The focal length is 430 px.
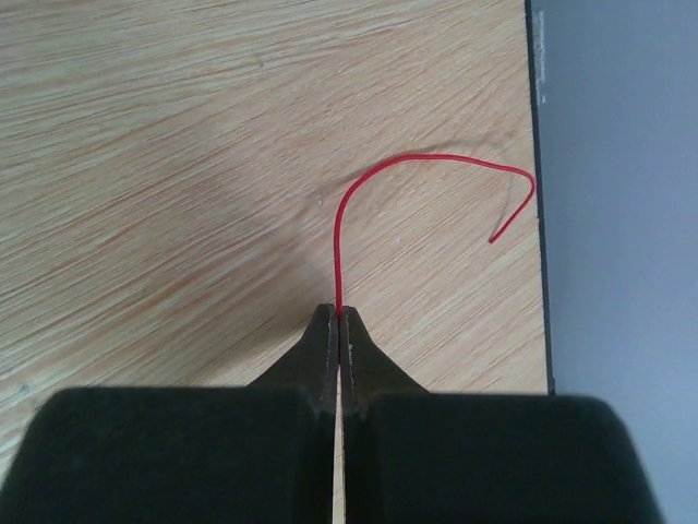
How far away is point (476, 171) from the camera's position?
183 mm

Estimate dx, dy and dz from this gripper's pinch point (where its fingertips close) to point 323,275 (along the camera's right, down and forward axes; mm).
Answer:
(-4, -14, 1)

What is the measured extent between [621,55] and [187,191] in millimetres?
235

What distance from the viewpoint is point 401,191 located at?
16.1 centimetres

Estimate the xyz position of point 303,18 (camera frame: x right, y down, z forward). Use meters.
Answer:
(-0.014, -0.070, 0.121)

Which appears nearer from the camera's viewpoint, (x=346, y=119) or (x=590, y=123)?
(x=346, y=119)

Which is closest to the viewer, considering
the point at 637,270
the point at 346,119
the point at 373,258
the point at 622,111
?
the point at 346,119

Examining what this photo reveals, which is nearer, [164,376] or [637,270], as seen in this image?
[164,376]

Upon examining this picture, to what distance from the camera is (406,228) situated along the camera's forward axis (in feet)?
0.551

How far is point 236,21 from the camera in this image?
4.35 inches

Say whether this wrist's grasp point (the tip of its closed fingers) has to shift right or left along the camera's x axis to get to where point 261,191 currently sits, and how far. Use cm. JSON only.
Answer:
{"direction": "left", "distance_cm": 2.1}

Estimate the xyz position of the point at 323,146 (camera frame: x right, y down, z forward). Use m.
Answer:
(-0.009, -0.037, 0.136)

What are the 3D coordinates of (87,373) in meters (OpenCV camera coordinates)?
(-0.070, 0.029, 0.112)

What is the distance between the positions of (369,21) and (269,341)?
0.353ft

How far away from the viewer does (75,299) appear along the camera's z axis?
106 mm

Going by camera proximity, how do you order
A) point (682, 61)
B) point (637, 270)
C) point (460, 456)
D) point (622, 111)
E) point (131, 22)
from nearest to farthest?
point (460, 456)
point (131, 22)
point (682, 61)
point (622, 111)
point (637, 270)

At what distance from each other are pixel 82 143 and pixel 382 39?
0.094 metres

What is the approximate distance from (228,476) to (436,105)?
0.511 feet

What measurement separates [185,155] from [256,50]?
0.035 m

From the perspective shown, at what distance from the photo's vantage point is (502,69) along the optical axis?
0.579 ft

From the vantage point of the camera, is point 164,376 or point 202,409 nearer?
point 202,409

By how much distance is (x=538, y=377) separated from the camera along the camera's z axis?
27.8cm

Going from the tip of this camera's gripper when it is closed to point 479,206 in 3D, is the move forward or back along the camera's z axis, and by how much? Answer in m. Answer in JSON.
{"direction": "forward", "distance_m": 0.043}

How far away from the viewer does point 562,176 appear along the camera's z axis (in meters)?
0.288

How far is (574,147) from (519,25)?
0.403ft

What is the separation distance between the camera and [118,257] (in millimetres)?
109

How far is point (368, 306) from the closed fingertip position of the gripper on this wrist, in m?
0.022
